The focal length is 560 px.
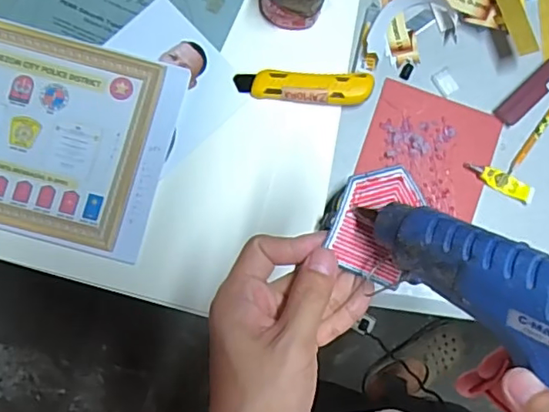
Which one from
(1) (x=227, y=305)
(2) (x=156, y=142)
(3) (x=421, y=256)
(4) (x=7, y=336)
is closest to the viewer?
(3) (x=421, y=256)

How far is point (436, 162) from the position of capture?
60.9cm

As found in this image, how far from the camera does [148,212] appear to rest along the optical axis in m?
0.599

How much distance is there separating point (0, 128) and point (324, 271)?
44.1 centimetres

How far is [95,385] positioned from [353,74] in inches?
39.12

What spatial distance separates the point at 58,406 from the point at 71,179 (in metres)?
0.867

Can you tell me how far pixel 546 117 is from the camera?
60.8 centimetres

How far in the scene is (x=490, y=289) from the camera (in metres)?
0.252

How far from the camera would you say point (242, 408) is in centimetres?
28.3

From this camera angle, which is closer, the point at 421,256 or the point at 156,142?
the point at 421,256

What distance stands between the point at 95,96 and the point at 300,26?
9.06 inches

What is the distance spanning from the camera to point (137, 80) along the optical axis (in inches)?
24.22

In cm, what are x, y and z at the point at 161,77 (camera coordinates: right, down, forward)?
(-12.0, -13.8, 61.5)

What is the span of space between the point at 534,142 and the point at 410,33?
0.184 m

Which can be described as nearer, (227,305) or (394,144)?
(227,305)

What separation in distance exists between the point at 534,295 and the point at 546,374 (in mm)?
38

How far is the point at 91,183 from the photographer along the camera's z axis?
60.4 cm

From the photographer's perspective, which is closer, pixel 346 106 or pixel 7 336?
pixel 346 106

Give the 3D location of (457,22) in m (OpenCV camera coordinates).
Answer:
(0.207, -0.207, 0.625)

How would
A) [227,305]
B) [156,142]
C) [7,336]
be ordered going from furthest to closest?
[7,336]
[156,142]
[227,305]

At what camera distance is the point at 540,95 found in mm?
604

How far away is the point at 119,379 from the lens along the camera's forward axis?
4.193ft

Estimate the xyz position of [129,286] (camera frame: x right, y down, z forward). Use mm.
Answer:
(-146, 82, 584)
